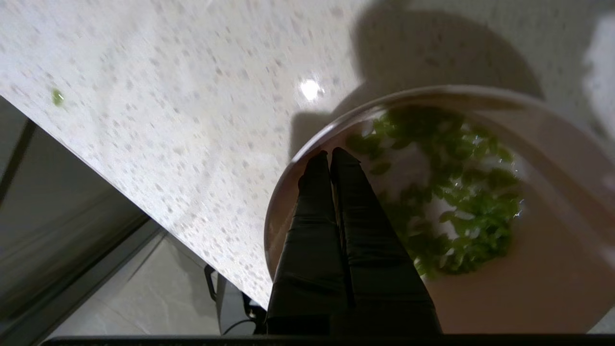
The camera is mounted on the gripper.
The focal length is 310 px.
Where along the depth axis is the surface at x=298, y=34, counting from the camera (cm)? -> 12.9 cm
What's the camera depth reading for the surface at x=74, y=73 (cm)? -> 15.4 cm
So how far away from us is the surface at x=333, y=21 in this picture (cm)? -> 12.4 cm
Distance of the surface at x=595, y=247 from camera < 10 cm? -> No
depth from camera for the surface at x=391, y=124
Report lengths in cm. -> 14.7 cm
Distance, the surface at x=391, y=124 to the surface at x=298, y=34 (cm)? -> 5.8 cm
